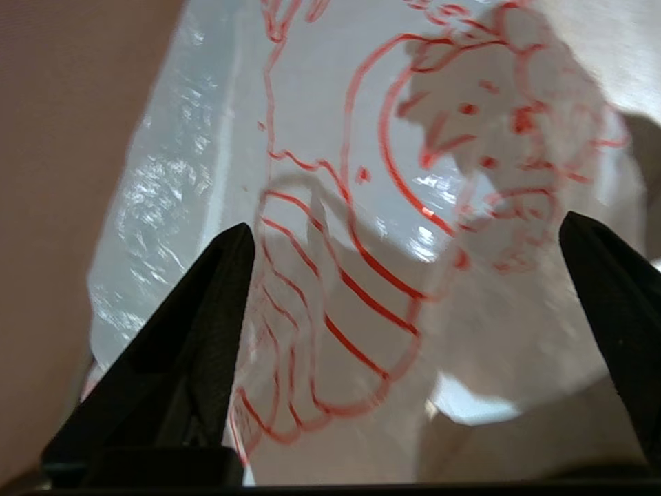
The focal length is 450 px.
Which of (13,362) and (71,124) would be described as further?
(13,362)

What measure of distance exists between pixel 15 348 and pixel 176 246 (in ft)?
0.540

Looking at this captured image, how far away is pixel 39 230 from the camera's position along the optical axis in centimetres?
31.7

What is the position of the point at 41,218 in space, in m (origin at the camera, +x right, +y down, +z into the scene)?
(-0.191, -0.019, 0.313)

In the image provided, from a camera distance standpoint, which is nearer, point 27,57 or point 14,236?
point 27,57

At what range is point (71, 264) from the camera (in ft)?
1.152

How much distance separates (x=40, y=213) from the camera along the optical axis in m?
0.312

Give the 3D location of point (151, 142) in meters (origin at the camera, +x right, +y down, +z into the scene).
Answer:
(-0.111, -0.066, 0.291)

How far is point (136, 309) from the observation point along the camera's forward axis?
31.4 centimetres

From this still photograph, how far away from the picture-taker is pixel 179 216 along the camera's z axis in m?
0.292

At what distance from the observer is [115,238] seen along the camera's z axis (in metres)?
0.310

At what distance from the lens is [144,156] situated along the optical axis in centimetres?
29.4

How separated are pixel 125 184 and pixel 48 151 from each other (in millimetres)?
48

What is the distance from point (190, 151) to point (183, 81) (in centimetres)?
4.1

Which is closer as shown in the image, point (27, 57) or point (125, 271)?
point (27, 57)

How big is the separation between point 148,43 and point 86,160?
0.089 metres

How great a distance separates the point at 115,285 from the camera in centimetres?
31.6

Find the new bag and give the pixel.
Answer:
(367, 227)
